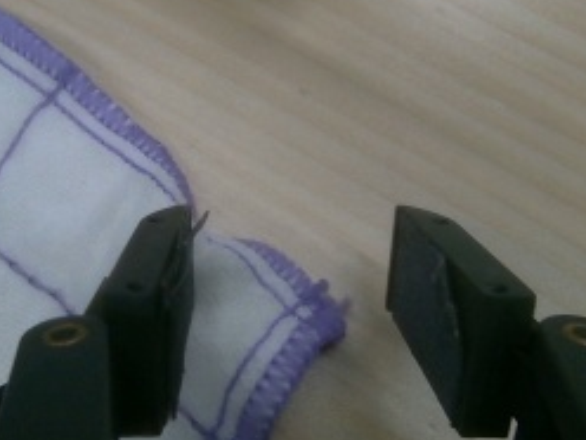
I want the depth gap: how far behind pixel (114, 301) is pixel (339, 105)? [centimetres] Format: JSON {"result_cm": 7.0}
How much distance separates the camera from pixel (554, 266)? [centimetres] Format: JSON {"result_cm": 12.6}
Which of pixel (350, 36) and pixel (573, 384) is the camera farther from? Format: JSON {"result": "pixel (350, 36)"}
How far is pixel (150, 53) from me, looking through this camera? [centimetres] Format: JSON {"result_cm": 13.7}
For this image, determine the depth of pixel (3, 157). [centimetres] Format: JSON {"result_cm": 12.4}
